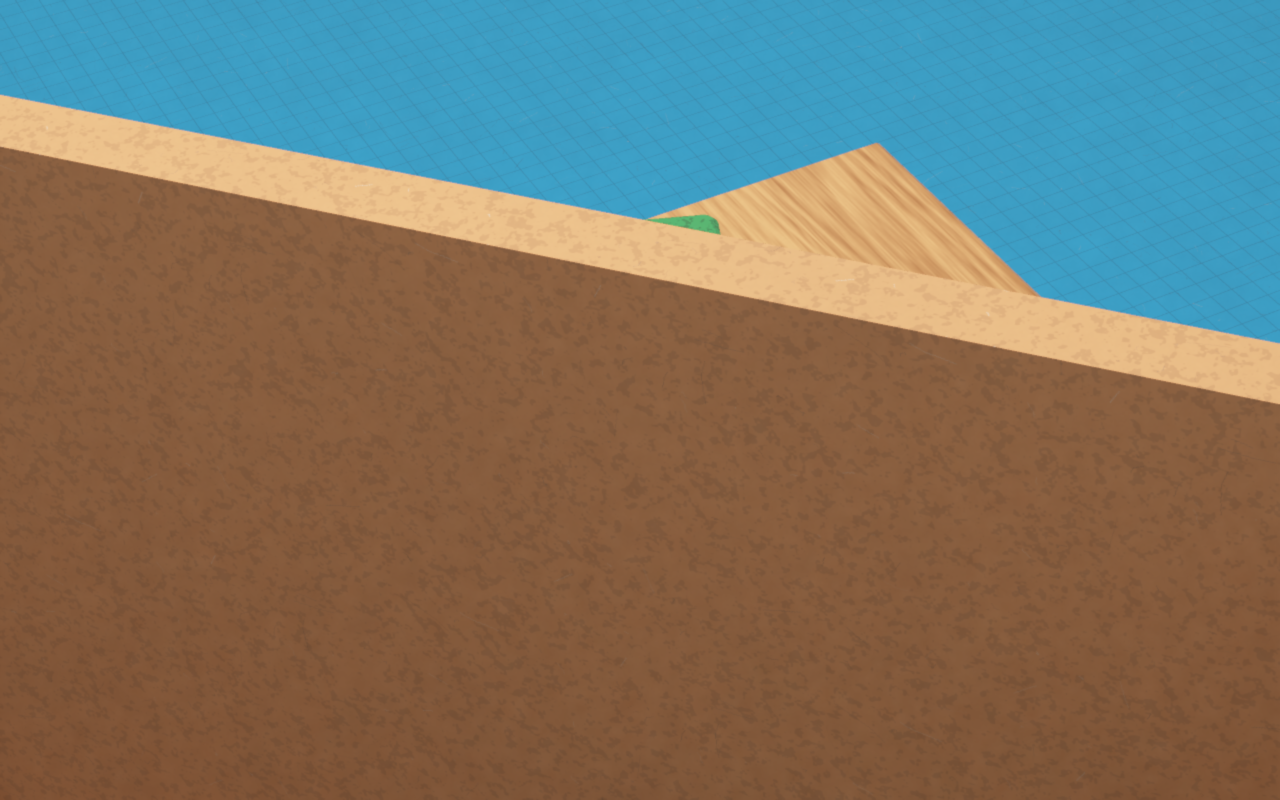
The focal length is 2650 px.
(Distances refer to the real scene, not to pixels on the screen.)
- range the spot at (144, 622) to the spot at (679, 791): 3.1 inches
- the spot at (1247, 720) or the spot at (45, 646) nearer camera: the spot at (1247, 720)
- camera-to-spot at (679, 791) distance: 13.6 inches
